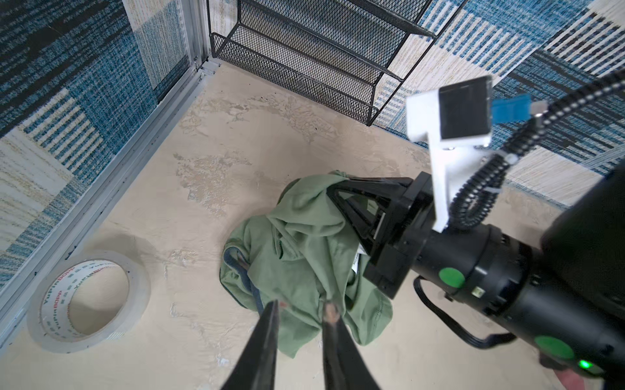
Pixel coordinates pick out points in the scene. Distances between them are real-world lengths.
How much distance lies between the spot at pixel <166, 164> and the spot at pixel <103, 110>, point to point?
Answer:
12.2 centimetres.
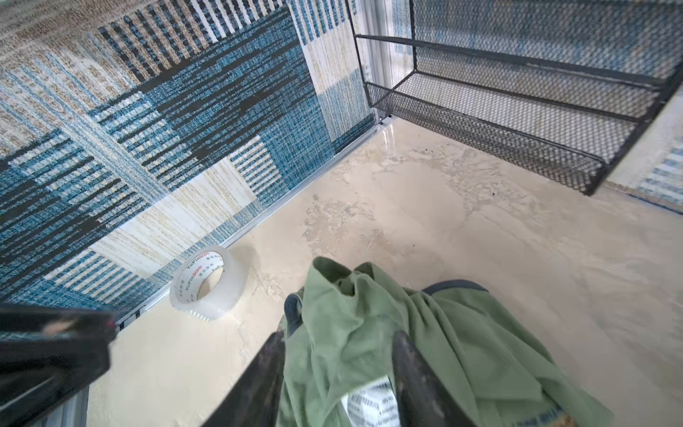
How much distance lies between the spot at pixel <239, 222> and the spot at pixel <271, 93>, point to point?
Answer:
26.0 centimetres.
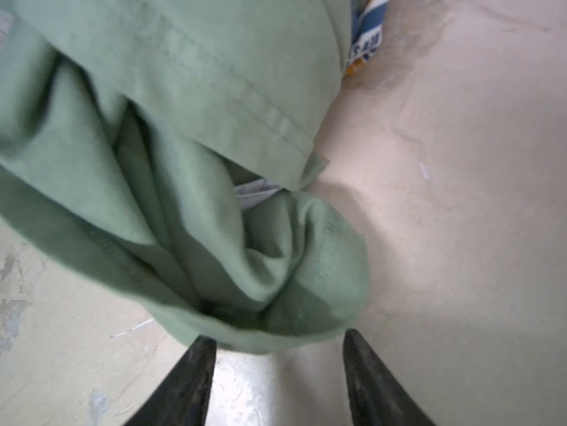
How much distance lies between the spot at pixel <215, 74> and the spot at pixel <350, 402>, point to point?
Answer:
11.2 centimetres.
